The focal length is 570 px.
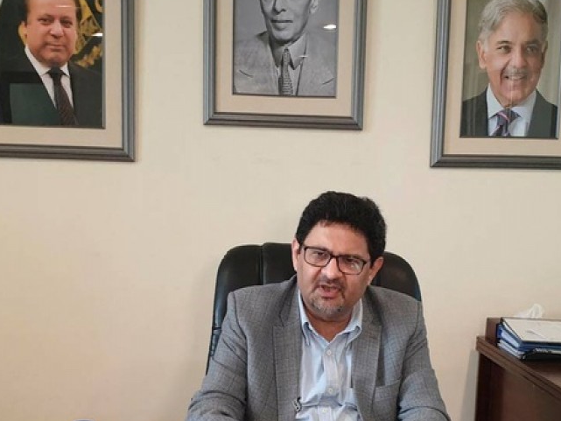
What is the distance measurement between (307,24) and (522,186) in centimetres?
101

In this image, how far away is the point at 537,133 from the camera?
2128 mm

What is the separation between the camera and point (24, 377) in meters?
2.11

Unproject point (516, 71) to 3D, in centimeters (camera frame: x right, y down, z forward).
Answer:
(88, -52, 210)

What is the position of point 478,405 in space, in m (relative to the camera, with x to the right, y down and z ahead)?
(0.75, 0.74, 2.19)

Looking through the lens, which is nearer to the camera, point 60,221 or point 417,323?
point 417,323

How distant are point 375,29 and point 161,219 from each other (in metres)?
1.04

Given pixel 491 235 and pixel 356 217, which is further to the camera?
pixel 491 235

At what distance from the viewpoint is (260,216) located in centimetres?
211

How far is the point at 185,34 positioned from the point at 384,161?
85 centimetres

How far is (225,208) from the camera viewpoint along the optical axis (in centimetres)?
210

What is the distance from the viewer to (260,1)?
2.01 m

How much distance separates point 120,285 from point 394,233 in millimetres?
1030

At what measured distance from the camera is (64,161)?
6.71 ft

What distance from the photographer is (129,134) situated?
2.03 meters

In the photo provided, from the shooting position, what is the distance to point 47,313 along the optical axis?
6.90 feet

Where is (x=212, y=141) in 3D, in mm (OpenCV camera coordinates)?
(-246, -250, 2068)

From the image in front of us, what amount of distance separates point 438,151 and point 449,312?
618 millimetres

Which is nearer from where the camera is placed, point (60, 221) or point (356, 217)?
point (356, 217)

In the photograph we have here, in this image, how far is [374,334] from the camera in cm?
146

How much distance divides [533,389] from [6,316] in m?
1.83
